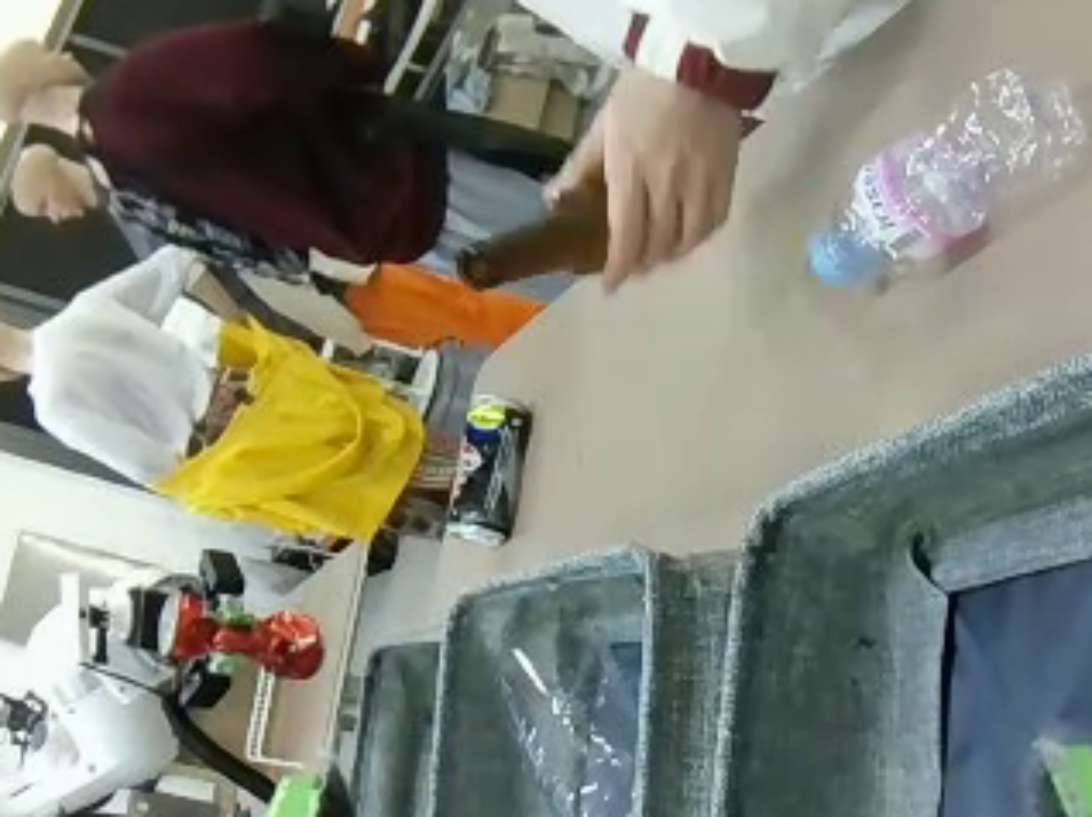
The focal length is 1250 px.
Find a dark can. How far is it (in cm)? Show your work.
Position in the image: (499, 423)
Endpoints: (477, 539), (503, 401)
Size in the image = sqrt((503 - 477)^2 + (539 - 401)^2) = 140 px
True size ≈ 12.9 cm
Depth = focal length * true size / size in the image = 1250 * 12.9 / 140 = 115.2 cm
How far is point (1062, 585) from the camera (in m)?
0.458
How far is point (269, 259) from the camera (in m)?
2.482
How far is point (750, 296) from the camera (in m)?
0.785
